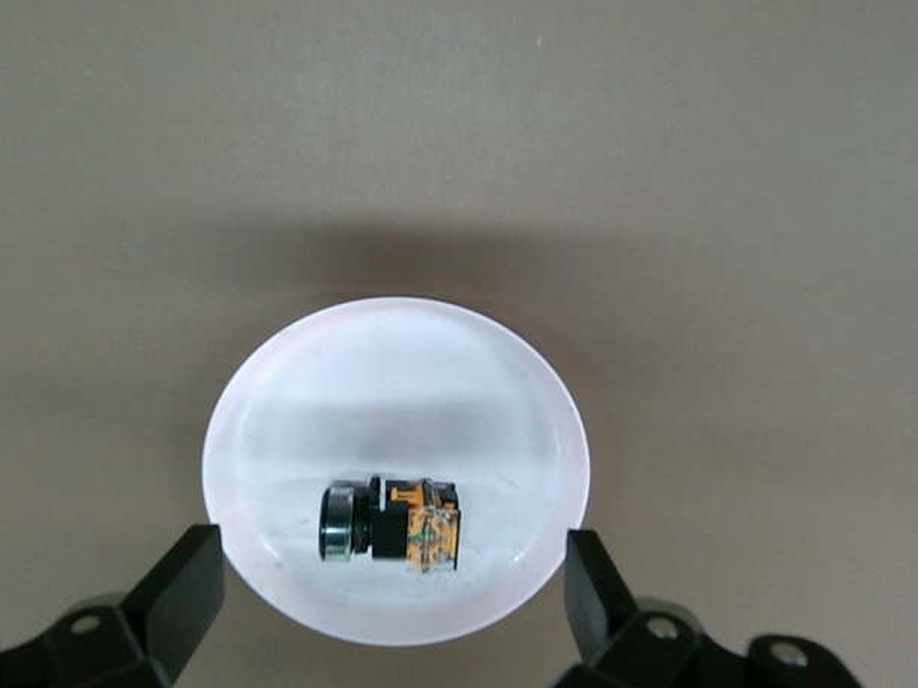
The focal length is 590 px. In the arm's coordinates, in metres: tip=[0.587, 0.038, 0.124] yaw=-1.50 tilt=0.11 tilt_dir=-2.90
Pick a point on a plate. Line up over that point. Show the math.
Plate: at (389, 387)
Spot straight below the gripper: (408, 396)
Gap right in the picture ≈ -0.009 m
Gap up in the picture ≈ 0.005 m
Picture right, in the arm's axes = (cos(yaw), sin(yaw)) = (cos(-1.50), sin(-1.50)) = (0.071, -0.997)
Picture up, in the arm's axes = (-sin(yaw), cos(yaw)) = (0.997, 0.071)
Move = gap right × picture right + gap up × picture up = -0.009 × (0.071, -0.997) + 0.005 × (0.997, 0.071) = (0.004, 0.009) m
Target = tip + move = (0.587, 0.038) + (0.004, 0.009) = (0.591, 0.047) m
Distance to move = √(0.004² + 0.009²) = 0.010 m
Lined up before the move (within 0.02 m)? 0.010 < 0.02, so yes
